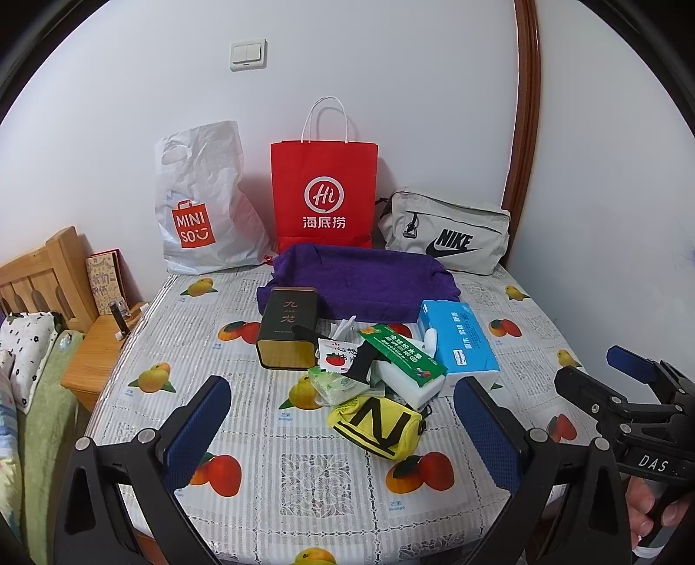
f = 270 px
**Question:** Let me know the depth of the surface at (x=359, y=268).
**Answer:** Approximately 0.598 m

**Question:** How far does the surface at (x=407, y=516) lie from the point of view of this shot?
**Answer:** Approximately 0.210 m

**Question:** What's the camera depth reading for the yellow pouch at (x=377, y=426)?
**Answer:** Approximately 0.286 m

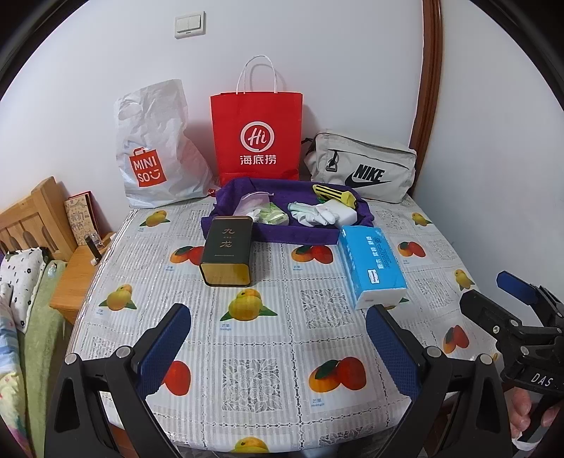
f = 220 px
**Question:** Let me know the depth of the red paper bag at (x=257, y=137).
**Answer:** Approximately 0.500 m

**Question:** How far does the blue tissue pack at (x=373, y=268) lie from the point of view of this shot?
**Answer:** Approximately 0.324 m

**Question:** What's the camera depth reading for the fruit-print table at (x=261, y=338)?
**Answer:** Approximately 0.293 m

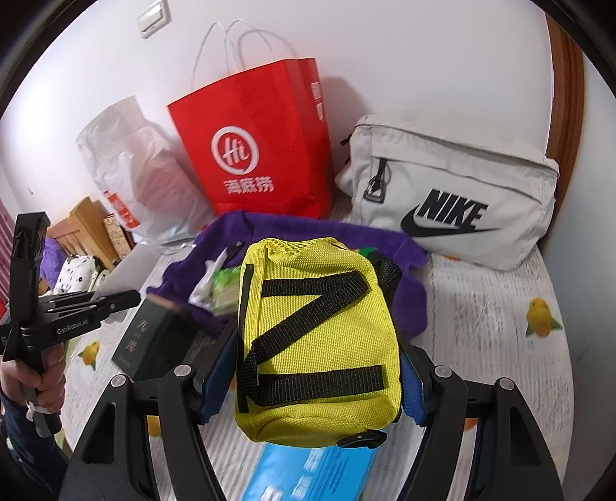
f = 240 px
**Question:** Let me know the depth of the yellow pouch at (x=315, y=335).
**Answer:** Approximately 0.096 m

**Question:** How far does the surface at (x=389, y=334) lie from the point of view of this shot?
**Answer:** Approximately 0.095 m

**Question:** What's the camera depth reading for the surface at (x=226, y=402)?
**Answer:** Approximately 0.227 m

